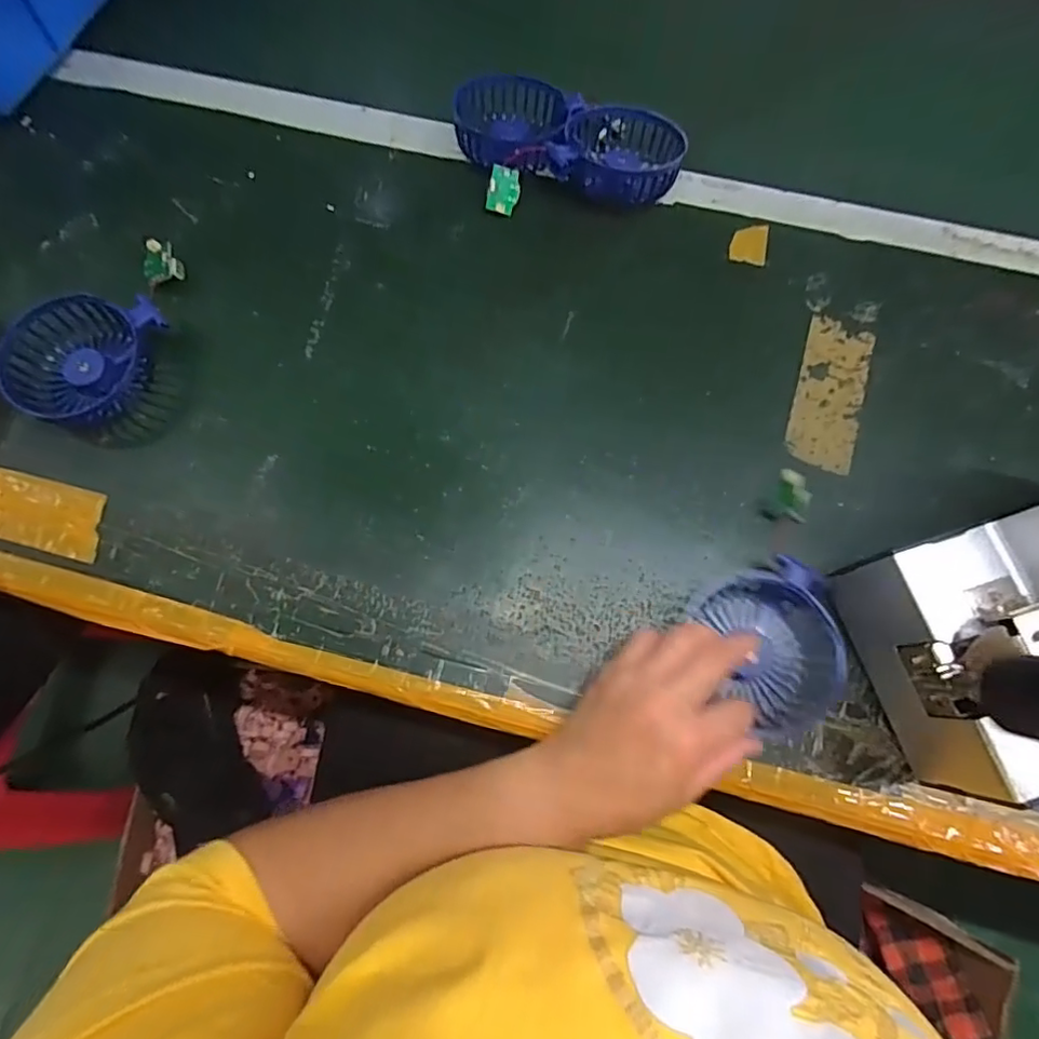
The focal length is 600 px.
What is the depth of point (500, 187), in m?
0.450
